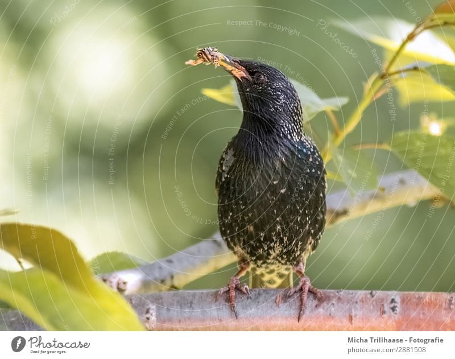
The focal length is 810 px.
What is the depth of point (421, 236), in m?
0.567
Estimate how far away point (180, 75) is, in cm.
55.4
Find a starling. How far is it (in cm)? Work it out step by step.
Location: (269, 182)
Edge pixels: (255, 61), (298, 318)
Size in the image = sqrt((298 - 255)^2 + (318 - 61)^2) = 261 px
Actual size ≈ 16.0 cm
Distance from the camera = focal length * actual size / size in the image = 810 * 16.0 / 261 = 49.7 cm
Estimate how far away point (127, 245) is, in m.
0.533
